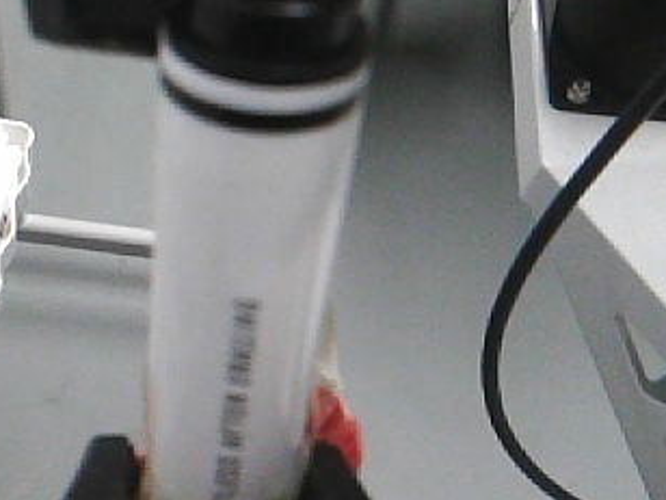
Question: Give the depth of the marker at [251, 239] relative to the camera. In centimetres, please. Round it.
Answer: 8 cm

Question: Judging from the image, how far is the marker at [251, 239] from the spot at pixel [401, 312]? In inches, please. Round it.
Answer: 45 in

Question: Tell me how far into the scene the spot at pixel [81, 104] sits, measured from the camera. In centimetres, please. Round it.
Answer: 131 cm

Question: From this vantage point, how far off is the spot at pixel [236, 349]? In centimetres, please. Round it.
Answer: 9 cm

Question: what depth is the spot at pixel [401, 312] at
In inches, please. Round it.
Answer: 48 in

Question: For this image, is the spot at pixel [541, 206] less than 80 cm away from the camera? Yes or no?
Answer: yes

